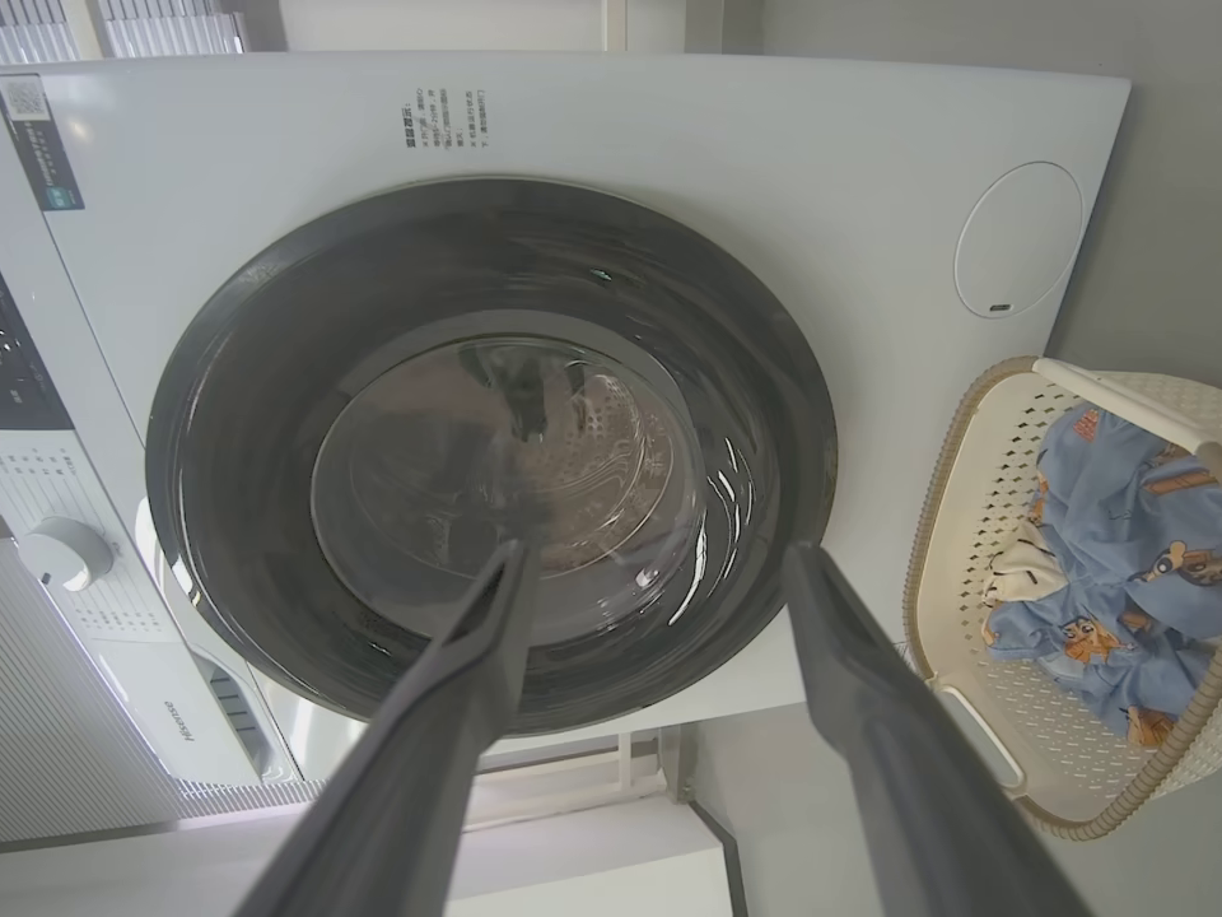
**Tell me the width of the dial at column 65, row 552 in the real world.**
5.2 centimetres or so.

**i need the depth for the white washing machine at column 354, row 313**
Estimated at 36.1 centimetres.

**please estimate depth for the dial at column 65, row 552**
The depth is 43.6 centimetres.

